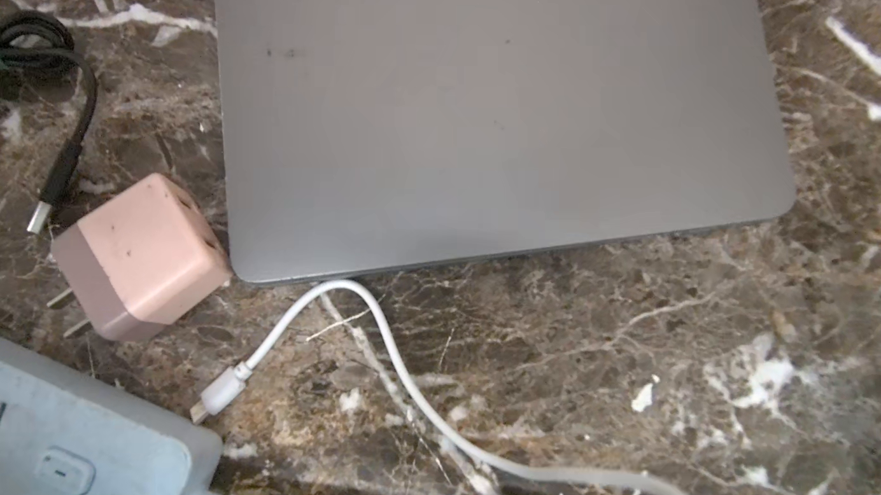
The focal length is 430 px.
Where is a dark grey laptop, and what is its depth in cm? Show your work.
Position in the image: (490, 89)
Edges: (222, 104), (771, 72)
Apparent span = √((771 − 222)² + (104 − 72)²) = 550 px
True span ≈ 21.2 cm
Depth = focal length × true span / apparent span = 430 × 21.2 / 550 = 16.6 cm
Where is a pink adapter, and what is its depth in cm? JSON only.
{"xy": [142, 261], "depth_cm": 14.9}
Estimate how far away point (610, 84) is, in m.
0.164
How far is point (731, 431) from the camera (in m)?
0.163
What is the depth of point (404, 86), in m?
0.166
